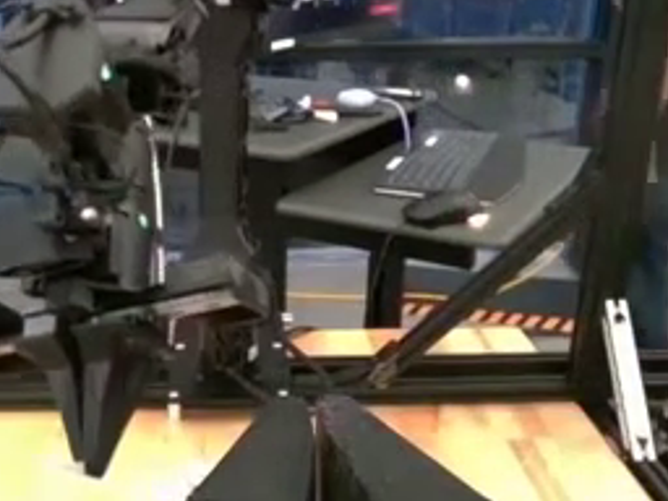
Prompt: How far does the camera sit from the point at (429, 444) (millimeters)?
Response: 760 millimeters.

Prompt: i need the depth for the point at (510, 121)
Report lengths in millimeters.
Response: 3866 millimeters.

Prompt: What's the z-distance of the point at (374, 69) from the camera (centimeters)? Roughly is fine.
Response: 356 centimeters.

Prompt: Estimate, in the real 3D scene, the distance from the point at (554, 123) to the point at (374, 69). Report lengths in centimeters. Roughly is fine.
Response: 89 centimeters.

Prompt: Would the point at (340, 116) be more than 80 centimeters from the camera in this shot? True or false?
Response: True.

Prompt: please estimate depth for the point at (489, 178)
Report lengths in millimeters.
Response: 1346 millimeters.

